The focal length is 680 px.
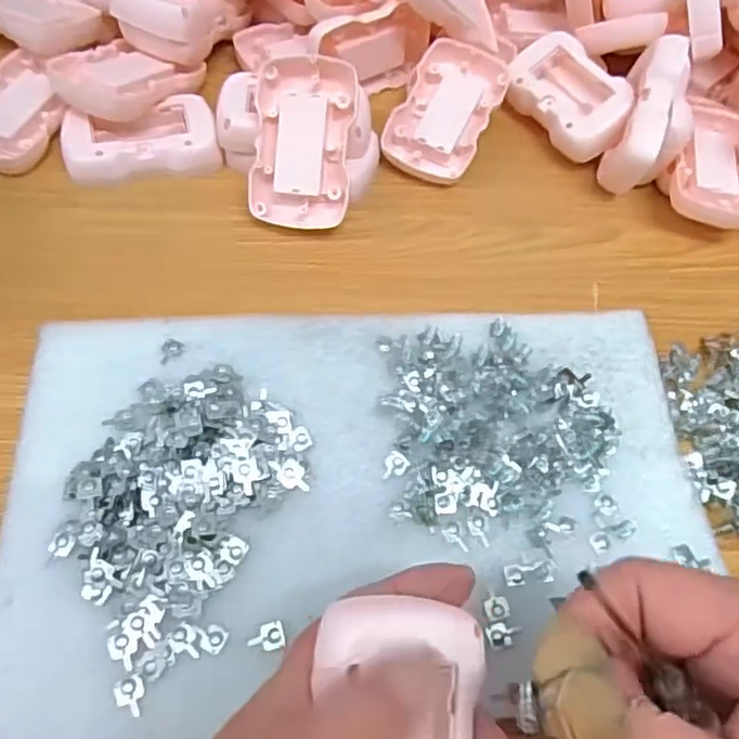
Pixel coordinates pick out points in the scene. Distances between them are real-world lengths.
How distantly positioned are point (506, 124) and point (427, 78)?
62 mm

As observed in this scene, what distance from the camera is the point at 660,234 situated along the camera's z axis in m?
0.415

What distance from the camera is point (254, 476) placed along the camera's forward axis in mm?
292

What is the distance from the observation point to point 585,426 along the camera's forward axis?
32.0 cm

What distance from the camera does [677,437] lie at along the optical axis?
340mm

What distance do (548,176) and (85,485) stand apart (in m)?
0.327

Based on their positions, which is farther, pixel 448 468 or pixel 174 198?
pixel 174 198

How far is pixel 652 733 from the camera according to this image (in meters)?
0.165

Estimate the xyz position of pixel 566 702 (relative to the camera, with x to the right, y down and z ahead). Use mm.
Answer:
(52, 88, 179)

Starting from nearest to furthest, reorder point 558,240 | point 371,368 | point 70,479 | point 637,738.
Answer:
point 637,738 → point 70,479 → point 371,368 → point 558,240

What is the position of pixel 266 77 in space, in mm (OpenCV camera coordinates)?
(-56, -158, 370)

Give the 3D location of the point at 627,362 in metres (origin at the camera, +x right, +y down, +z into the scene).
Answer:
(0.133, -0.004, 0.352)

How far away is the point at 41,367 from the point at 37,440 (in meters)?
0.036

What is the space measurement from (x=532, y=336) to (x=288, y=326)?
0.125 metres

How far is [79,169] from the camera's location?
1.224 feet

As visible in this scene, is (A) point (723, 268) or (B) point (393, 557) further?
(A) point (723, 268)

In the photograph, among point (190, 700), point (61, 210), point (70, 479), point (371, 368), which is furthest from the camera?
point (61, 210)

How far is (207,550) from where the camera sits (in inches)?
10.83

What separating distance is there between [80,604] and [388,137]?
301 millimetres

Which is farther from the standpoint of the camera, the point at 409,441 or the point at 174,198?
the point at 174,198

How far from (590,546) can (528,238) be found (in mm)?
191

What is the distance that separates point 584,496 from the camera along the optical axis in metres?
0.310

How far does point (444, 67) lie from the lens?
0.425m
